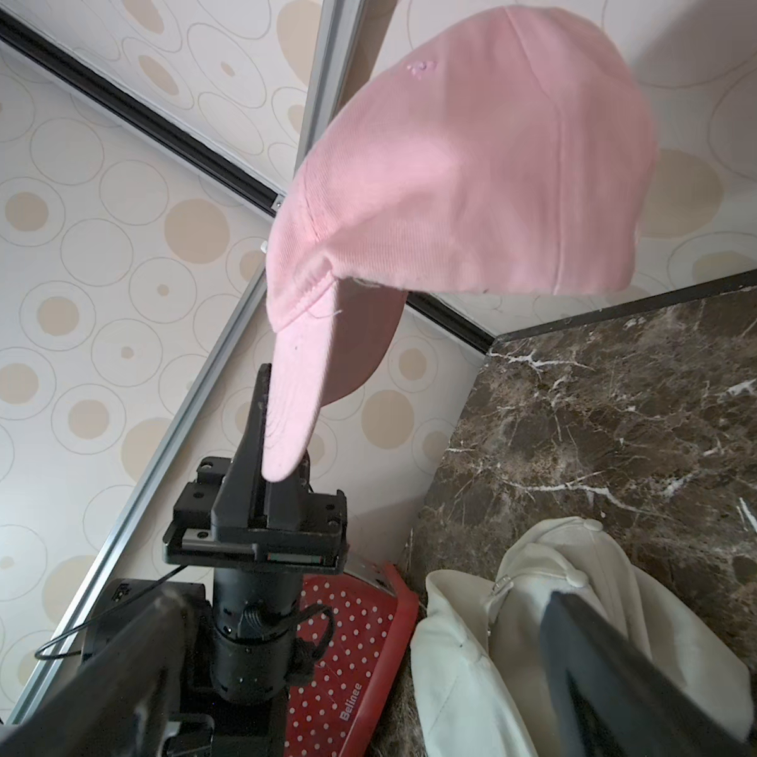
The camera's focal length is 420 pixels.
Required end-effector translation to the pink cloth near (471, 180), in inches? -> Right by 1.3 inches, then up by 3.1 inches, then forward by 3.5 inches.
